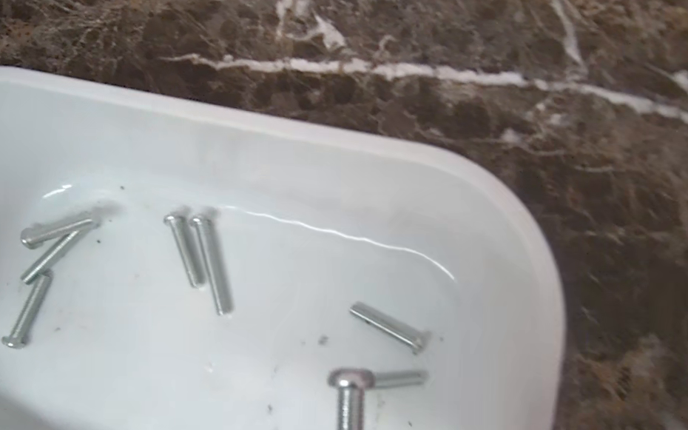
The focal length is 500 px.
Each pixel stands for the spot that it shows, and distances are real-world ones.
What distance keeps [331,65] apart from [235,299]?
0.111 meters

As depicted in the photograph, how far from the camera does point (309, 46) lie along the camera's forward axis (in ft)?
0.812

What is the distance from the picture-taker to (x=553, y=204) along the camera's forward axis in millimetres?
209

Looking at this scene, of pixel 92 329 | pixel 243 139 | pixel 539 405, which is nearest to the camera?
pixel 539 405

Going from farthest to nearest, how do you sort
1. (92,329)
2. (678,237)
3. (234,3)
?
(234,3) > (92,329) > (678,237)

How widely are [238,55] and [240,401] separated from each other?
0.153 m

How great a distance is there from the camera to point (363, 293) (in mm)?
206

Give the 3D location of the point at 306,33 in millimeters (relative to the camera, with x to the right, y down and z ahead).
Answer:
(-18, -79, 250)

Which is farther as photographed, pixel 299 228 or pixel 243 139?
pixel 299 228

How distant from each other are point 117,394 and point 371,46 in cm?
18.6

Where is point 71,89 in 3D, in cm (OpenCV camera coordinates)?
(-9.5, -4.0, 17.7)

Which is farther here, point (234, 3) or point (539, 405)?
point (234, 3)

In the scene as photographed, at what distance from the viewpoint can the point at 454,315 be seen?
198 millimetres

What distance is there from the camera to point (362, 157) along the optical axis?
15.8cm

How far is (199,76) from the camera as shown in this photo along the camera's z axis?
25.2cm

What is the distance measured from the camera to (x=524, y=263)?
141 millimetres

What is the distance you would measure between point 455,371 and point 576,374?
0.046 metres

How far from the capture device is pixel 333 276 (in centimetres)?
21.0

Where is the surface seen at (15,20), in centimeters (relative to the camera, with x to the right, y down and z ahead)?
(-17.8, -9.6, 28.0)

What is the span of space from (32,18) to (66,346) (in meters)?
0.169

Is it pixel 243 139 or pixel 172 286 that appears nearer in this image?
pixel 243 139

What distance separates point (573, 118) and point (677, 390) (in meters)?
0.108

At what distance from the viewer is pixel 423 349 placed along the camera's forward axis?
0.644 ft
